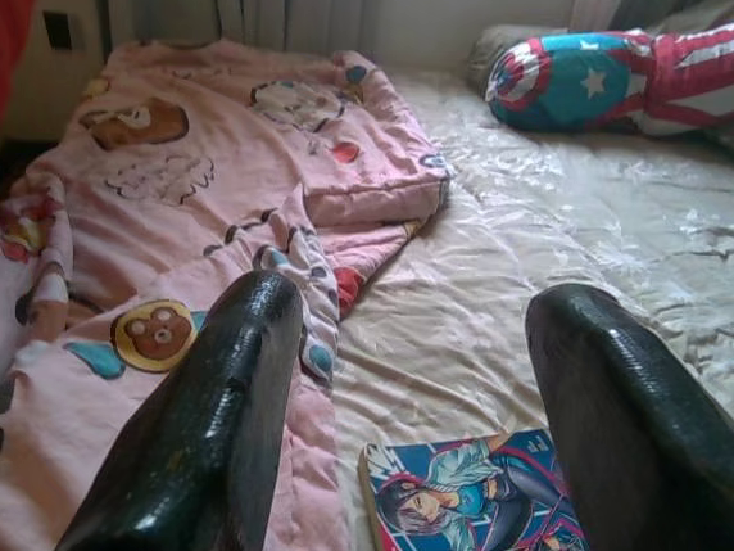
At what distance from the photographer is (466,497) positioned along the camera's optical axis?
1.408 ft

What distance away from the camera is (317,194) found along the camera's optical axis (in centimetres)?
70.5

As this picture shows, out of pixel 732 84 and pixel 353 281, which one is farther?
pixel 732 84

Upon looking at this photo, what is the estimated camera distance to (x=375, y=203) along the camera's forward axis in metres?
0.737

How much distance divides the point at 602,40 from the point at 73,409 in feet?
4.376

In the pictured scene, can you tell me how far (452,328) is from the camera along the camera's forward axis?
2.033 feet

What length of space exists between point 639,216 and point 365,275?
2.055ft

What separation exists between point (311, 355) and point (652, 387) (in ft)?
1.473

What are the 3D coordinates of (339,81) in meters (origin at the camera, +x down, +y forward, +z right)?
(-0.444, 1.180, -0.064)

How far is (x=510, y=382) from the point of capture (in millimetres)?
562

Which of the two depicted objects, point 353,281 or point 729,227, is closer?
point 353,281

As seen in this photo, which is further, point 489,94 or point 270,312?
point 489,94

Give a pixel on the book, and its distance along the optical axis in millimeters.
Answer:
(477, 514), 420 millimeters

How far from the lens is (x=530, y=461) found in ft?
1.529

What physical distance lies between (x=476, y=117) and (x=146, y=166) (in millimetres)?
808

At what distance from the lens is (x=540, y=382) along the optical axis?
0.101 metres

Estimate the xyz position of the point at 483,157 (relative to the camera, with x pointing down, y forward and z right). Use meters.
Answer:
(-0.246, 1.070, 0.241)

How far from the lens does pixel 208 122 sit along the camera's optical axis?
909 millimetres
